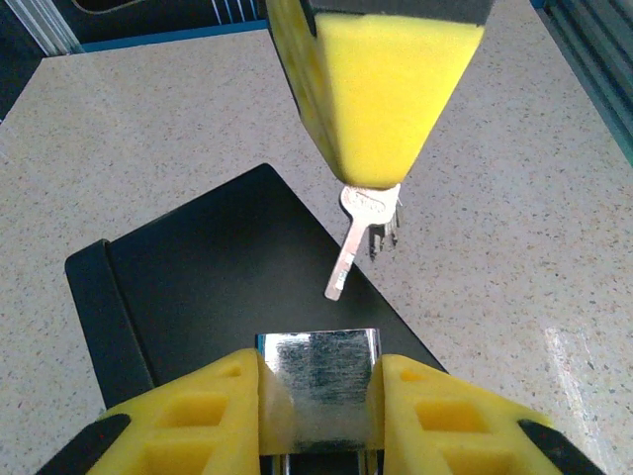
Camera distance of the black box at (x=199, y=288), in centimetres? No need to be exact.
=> Approximately 13 cm.
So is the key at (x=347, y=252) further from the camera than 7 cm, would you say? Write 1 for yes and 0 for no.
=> 1
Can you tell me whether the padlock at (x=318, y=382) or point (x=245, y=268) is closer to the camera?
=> Going with the padlock at (x=318, y=382).
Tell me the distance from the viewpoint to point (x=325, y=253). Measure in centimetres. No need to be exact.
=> It's about 14 cm away.
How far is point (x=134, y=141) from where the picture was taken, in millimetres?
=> Roughly 448 mm from the viewpoint.
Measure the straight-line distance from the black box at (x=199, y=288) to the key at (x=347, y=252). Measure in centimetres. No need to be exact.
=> That's roughly 6 cm.
